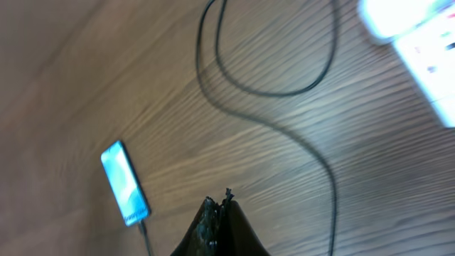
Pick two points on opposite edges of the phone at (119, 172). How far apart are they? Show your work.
Real size ≈ 15.7 cm
Edges: (109, 147), (139, 220)
Size in the image = sqrt((139 - 109)^2 + (220 - 147)^2) = 79 px
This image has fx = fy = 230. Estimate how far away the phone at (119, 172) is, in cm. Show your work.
Distance from the camera = focal length * real size / size in the image = 230 * 15.7 / 79 = 45.7 cm
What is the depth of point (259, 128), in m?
0.33
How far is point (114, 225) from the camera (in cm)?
48.7
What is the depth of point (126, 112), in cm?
45.5
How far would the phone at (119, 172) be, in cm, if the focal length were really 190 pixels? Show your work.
Distance from the camera = focal length * real size / size in the image = 190 * 15.7 / 79 = 37.8 cm
